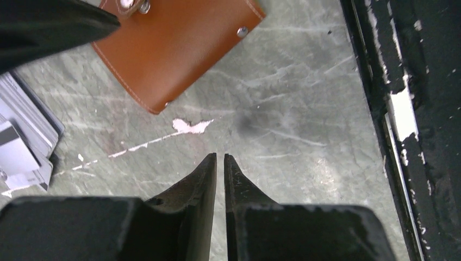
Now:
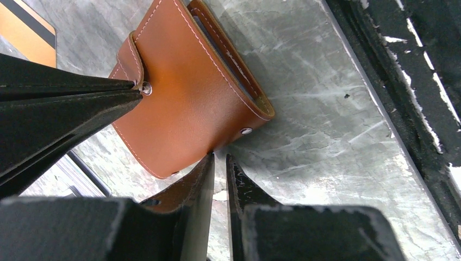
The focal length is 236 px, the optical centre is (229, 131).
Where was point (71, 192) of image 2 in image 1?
[12, 126]
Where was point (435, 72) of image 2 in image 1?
[392, 18]
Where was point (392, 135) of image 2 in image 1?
[356, 68]
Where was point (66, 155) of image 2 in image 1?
[13, 80]
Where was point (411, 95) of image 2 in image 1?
[374, 34]
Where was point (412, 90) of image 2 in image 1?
[376, 30]
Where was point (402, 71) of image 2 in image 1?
[372, 14]
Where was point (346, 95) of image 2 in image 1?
[329, 32]
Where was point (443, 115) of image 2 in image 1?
[392, 52]
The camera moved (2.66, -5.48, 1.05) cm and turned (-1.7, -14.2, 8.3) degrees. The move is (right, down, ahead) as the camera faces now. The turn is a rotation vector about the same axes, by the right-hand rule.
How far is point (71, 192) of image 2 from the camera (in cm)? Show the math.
In image 1: (12, 126)
Lens distortion: small
Without the rotation = (12, 126) rotated by (1.7, 14.2, -8.3) degrees = (102, 143)
Parallax in y = 143 - 192 = -49 px
Pixels from centre = 143 - 131 = 12 px
Depth = (focal length × move down - pixels from centre × move ahead) / parallax = (236 × (-5.48) - 12 × 1.05) / (-49) = (-1293.28 - 12.6) / (-49) = -1305.88 / (-49) = 26.7 cm
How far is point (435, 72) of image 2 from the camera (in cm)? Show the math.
In image 1: (392, 18)
Lens distortion: small
Without the rotation = (392, 18) rotated by (1.7, 14.2, -8.3) degrees = (477, -53)
Parallax in y = -53 - 72 = -125 px
Pixels from centre = -53 - 131 = -184 px
Depth = (focal length × move down - pixels from centre × move ahead) / parallax = (236 × (-5.48) - (-184) × 1.05) / (-125) = (-1293.28 - (-193.2)) / (-125) = -1100.08 / (-125) = 8.8 cm
